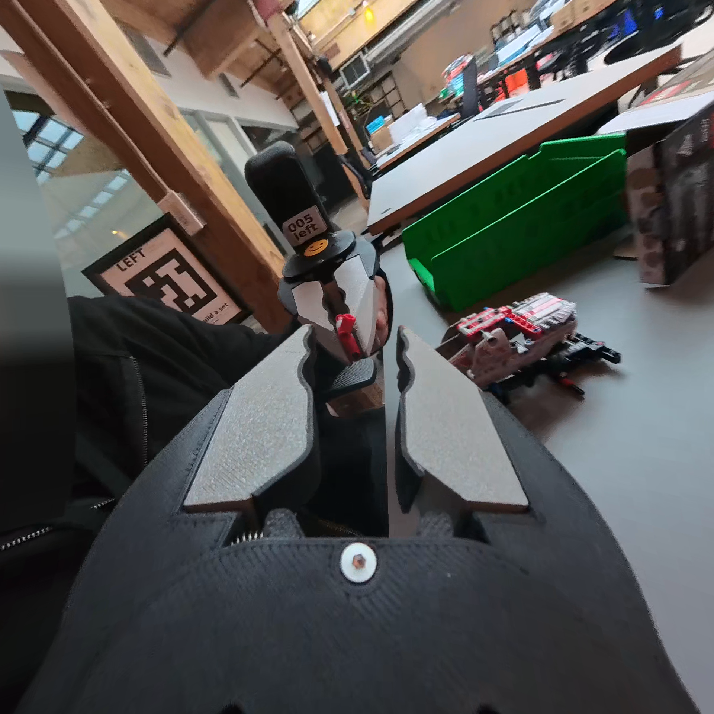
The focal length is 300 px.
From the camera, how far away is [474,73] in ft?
8.897

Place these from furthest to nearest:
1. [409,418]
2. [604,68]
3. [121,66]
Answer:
[604,68], [121,66], [409,418]

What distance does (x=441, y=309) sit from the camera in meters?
0.500

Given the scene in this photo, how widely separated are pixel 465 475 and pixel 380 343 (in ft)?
0.697

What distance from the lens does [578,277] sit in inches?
15.06

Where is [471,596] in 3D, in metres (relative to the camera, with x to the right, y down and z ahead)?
(0.018, 0.037, 0.046)

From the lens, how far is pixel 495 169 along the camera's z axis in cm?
77.5

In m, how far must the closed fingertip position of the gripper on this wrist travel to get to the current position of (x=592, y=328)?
0.297

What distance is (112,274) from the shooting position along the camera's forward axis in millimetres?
728

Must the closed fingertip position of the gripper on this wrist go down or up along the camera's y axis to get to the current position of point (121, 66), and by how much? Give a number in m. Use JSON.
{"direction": "up", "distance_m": 0.728}

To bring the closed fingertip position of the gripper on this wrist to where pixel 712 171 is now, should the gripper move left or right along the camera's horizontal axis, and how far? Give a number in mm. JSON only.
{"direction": "right", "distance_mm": 319}

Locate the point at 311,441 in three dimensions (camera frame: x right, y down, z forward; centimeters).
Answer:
(-1.2, 2.1, 7.6)

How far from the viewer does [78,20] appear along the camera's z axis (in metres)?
0.704

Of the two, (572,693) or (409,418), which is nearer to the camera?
(572,693)

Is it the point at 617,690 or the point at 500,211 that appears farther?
the point at 500,211

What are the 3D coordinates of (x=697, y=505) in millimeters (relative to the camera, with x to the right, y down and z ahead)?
(207, 90, 182)

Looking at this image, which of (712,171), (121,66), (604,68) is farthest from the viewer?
(604,68)

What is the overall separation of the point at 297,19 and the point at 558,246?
694.6cm

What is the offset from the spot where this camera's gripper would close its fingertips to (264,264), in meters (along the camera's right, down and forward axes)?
(-0.313, -0.299, 0.858)

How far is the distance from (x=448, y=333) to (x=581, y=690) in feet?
0.904

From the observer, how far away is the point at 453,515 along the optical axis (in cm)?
6.4

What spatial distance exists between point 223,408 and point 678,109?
434mm

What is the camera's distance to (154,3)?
343.7cm

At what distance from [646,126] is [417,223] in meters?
0.337

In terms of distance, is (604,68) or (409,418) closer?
(409,418)

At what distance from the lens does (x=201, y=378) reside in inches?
16.19

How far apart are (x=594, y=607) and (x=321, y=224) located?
11.61 inches
